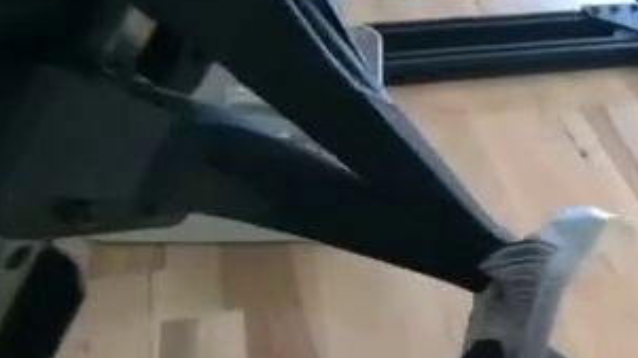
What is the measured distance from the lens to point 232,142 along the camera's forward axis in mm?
123

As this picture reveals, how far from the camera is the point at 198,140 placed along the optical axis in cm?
12.2

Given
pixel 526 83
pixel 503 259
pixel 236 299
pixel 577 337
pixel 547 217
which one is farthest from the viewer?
pixel 526 83

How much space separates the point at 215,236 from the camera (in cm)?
43.6

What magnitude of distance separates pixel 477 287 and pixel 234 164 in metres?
0.046

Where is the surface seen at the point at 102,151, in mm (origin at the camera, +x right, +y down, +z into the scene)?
(-34, -4, 120)

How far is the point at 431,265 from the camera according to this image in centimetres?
11.4

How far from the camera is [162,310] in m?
0.402

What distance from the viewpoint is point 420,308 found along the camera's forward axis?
0.387 m

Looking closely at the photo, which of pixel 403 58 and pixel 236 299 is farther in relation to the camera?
pixel 403 58

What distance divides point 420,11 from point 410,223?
1.897ft

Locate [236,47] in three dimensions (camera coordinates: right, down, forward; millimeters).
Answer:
(-12, -20, 113)

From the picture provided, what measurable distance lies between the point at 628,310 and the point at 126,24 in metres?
0.337

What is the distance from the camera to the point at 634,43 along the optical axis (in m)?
0.584

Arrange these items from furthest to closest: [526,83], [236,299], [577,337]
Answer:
[526,83]
[236,299]
[577,337]

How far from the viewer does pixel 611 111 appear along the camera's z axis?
20.96 inches

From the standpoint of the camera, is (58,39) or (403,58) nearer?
(58,39)

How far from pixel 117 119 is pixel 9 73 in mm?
17

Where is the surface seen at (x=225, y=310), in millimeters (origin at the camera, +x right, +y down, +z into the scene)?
(-51, 75, 398)

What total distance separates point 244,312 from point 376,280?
78 mm

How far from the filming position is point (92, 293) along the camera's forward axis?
16.43 inches

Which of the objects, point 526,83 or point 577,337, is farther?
point 526,83

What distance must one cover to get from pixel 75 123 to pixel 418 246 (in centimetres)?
5.8
